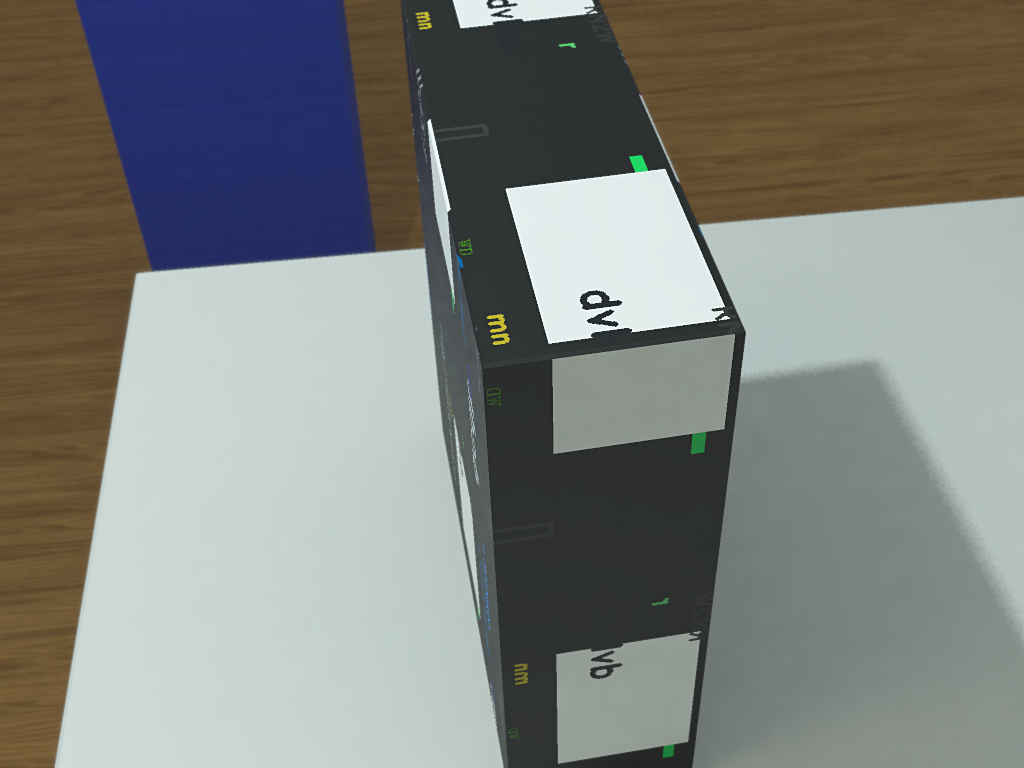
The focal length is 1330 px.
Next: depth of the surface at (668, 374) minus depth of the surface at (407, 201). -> Approx. -1829 mm.
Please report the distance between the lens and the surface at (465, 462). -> Approx. 399 mm.
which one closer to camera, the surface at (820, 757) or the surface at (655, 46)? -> The surface at (820, 757).
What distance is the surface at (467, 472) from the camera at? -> Approx. 396 mm.
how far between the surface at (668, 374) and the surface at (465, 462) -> Approx. 118 mm.
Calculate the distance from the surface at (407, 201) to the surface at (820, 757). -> Approx. 1768 mm.
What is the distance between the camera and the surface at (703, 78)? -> Approx. 2358 mm.
